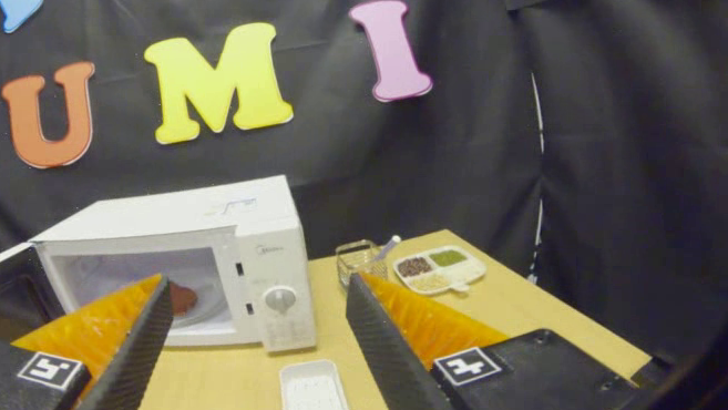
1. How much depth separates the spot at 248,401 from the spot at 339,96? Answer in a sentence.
Depth difference is 45.2cm.
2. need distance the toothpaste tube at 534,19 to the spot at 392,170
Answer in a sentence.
I can't spot any toothpaste tube.
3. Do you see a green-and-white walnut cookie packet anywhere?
nope
